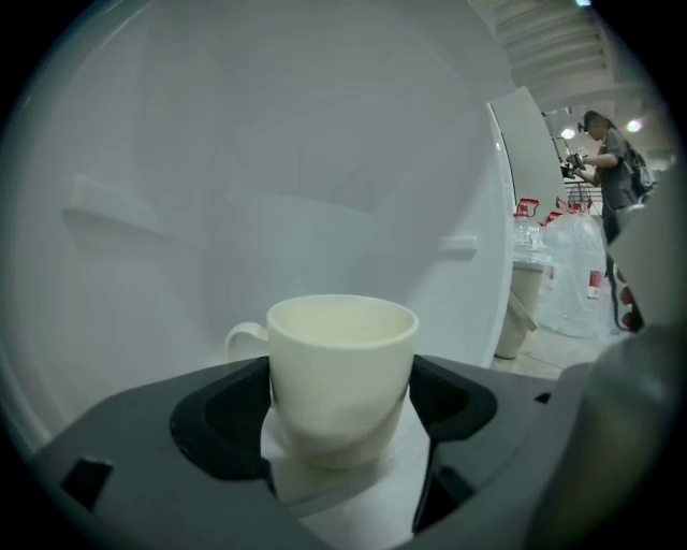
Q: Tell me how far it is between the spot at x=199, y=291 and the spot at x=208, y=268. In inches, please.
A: Approximately 1.2 inches.
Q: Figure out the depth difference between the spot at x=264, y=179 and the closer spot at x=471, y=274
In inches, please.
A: The spot at x=264, y=179 sits 1.3 inches further back.
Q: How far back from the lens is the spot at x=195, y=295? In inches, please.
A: Around 5.7 inches.
